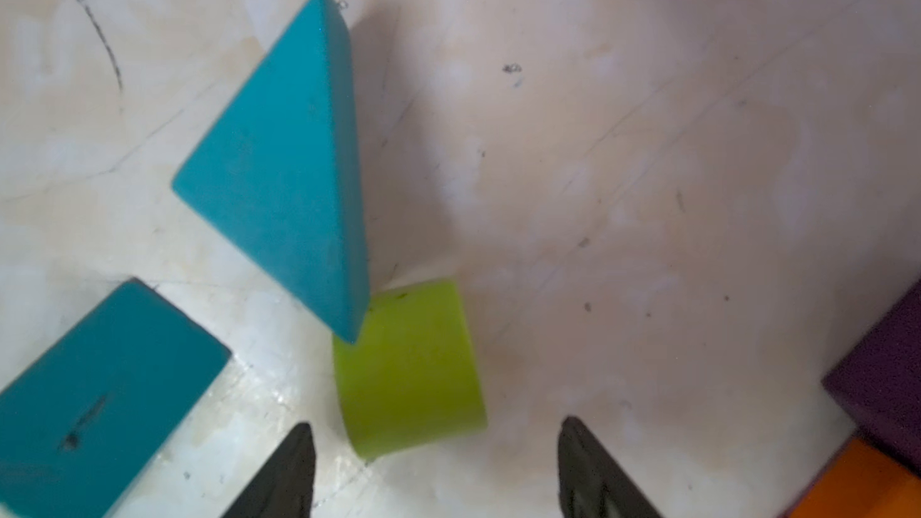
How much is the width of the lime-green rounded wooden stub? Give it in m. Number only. 0.030
